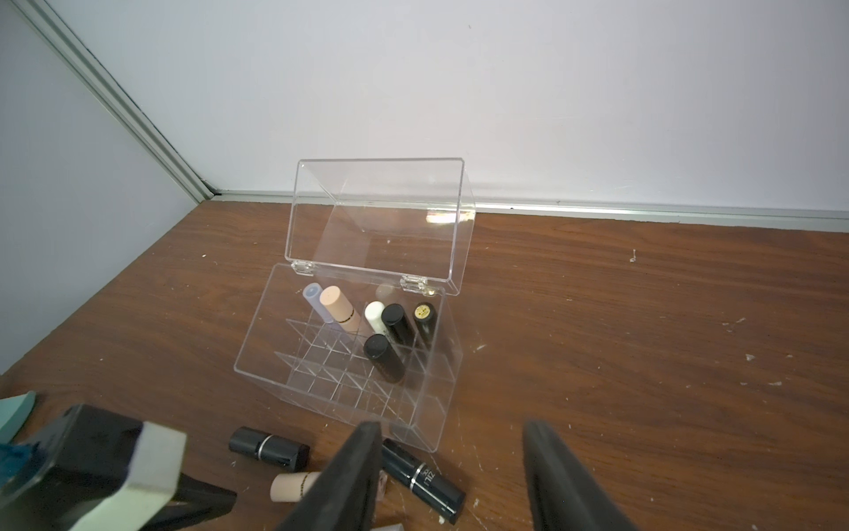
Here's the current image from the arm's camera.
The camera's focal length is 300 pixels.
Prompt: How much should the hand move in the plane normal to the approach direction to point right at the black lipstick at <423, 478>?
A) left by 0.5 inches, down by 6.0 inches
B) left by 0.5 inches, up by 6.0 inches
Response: A

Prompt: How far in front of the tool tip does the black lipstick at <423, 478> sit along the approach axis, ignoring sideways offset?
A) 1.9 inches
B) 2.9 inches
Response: B

